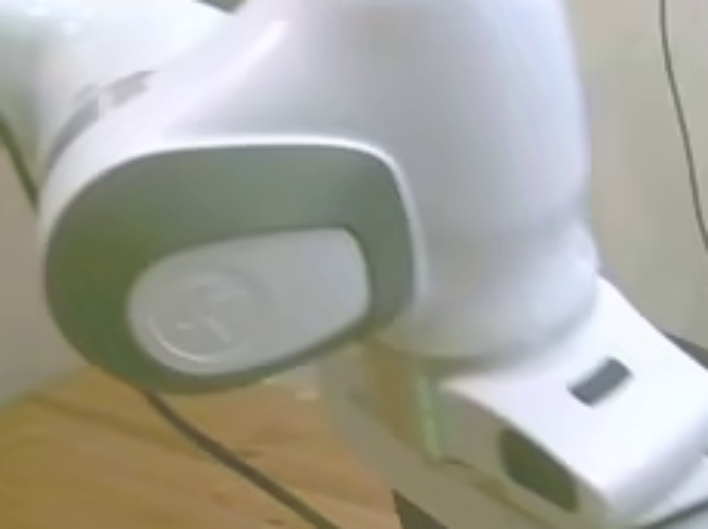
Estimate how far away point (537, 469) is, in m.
0.386
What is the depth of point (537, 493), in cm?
40.2
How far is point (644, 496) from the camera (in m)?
0.365
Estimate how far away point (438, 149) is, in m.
0.346
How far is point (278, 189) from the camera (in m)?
0.336
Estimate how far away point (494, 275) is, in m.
0.371
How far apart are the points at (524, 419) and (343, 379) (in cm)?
13.4
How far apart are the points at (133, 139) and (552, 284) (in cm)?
13.9
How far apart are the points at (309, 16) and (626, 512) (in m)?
0.176
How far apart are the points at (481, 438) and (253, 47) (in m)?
0.149
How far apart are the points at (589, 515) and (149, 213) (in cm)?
16.7
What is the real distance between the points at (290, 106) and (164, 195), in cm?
4.4
